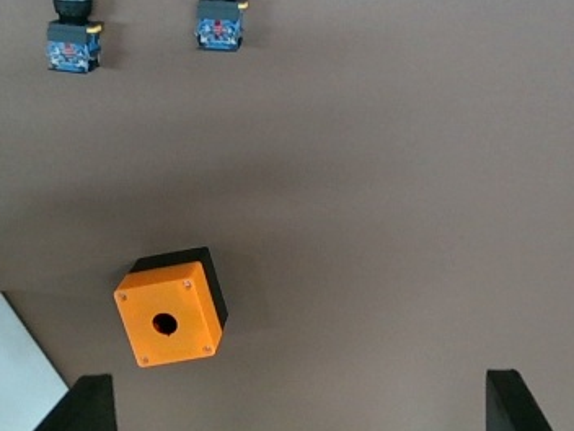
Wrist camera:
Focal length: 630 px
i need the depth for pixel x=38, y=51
55.2 cm
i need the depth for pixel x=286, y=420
67.8 cm
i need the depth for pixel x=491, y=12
49.6 cm
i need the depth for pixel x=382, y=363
64.0 cm
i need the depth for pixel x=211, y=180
58.2 cm
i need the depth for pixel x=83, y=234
61.7 cm
